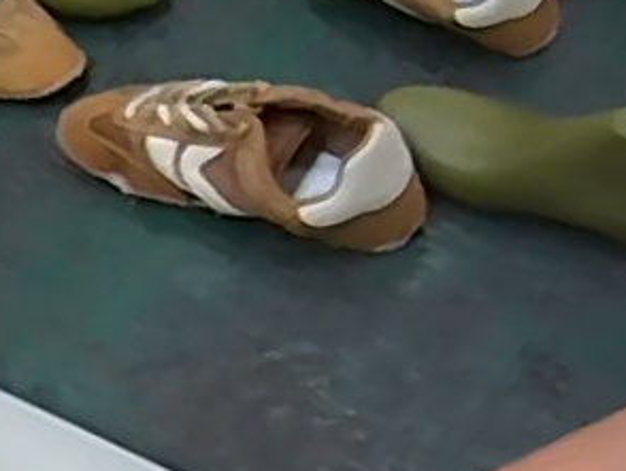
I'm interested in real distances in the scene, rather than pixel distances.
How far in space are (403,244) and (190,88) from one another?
169 millimetres

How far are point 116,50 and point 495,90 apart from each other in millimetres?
281

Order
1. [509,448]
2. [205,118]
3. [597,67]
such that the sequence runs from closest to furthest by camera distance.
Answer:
[509,448] → [205,118] → [597,67]

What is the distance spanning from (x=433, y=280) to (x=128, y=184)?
211 mm

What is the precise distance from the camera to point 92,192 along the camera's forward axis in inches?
32.35

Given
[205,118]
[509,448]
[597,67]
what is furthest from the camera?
[597,67]

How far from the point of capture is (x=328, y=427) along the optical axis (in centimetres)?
68.6

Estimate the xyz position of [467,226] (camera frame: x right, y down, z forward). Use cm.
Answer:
(9.8, -0.5, 76.6)

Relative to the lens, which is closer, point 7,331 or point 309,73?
point 7,331

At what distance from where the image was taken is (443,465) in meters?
0.678

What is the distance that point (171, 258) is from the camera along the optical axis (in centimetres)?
78.1

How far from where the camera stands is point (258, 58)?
900 millimetres

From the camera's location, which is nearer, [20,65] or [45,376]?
[45,376]

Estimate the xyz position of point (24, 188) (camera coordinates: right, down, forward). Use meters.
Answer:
(-0.189, -0.031, 0.826)

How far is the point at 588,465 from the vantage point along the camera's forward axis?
0.405 metres

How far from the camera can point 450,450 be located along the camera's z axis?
0.679m

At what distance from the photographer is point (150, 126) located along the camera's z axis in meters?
0.776

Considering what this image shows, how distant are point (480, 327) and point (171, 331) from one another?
184mm

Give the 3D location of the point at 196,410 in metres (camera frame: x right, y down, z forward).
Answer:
(-0.066, 0.101, 0.709)

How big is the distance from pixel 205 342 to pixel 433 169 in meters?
0.183

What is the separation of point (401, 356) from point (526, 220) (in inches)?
5.09

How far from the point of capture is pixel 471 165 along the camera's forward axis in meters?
0.776

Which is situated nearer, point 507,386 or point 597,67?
point 507,386
